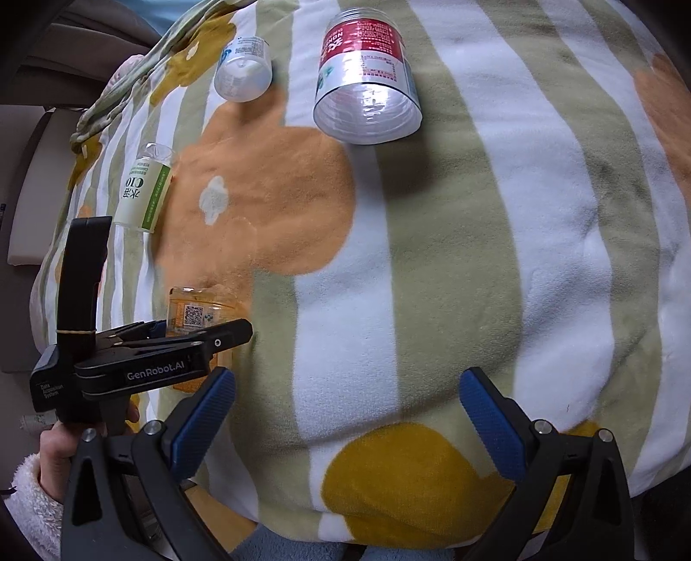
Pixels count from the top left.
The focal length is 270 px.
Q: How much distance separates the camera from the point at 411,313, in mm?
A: 149 mm
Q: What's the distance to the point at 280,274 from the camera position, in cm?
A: 19.2 cm
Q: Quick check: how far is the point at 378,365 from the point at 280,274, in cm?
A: 9.7 cm
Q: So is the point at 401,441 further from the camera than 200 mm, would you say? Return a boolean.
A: false
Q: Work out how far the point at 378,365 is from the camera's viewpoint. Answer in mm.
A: 153 mm
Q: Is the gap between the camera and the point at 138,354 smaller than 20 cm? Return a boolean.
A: true
